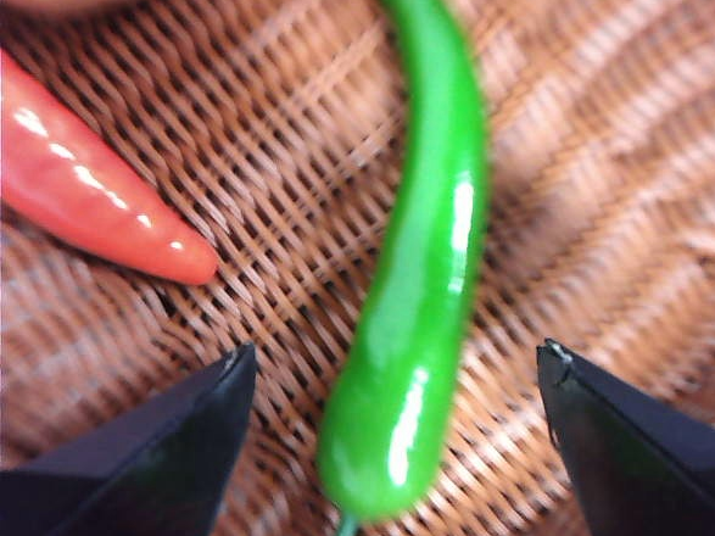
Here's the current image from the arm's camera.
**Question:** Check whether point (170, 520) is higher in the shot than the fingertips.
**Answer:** no

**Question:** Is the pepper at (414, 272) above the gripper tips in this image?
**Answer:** yes

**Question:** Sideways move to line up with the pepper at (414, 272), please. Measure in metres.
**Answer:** 0.004 meters right

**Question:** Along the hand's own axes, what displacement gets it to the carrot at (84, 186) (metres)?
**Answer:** 0.082 meters left, 0.036 meters up, 0.027 meters forward

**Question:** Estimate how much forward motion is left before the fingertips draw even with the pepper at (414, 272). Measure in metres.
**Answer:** 0.016 meters

